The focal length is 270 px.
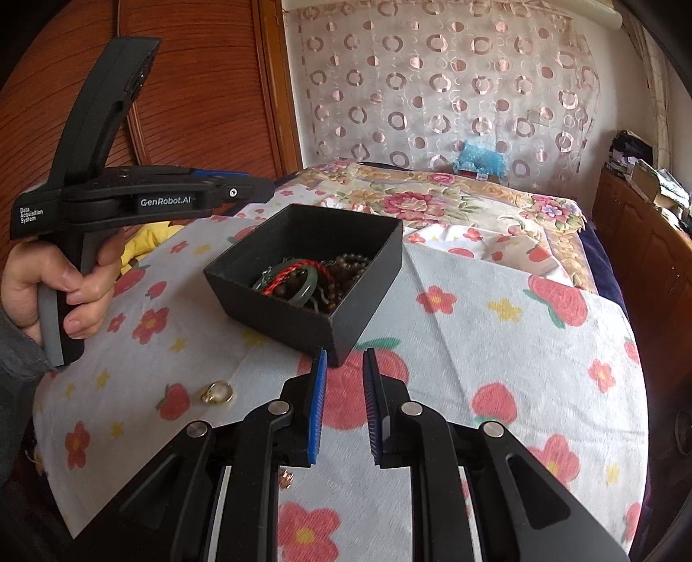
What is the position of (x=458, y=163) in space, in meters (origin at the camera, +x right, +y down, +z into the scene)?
(0.818, -0.925, 1.638)

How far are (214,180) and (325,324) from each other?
10.3cm

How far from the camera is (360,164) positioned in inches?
53.12

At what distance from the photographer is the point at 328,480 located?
12.7 centimetres

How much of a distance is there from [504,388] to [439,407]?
5.2 centimetres

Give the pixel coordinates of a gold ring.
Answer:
(217, 393)

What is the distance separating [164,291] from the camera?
28.1cm

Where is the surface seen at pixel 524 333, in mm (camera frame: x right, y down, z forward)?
(152, 35, 186)

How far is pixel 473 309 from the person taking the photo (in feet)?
0.701

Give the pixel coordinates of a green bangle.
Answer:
[298, 283]

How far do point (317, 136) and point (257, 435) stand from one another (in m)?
2.382

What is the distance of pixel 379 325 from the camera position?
213 mm

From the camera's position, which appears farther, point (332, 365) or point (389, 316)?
point (389, 316)

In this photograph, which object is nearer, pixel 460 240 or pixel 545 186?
pixel 460 240

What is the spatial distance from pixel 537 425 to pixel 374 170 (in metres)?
1.373

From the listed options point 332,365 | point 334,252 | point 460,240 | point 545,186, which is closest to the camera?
point 332,365

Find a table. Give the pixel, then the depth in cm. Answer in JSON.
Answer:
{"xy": [519, 367], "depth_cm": 16.5}

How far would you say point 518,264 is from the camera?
591 mm

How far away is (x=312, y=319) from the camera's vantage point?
157 mm

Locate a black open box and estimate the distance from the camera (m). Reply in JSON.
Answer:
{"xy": [368, 298], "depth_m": 0.195}

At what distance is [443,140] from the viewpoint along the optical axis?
1626 millimetres
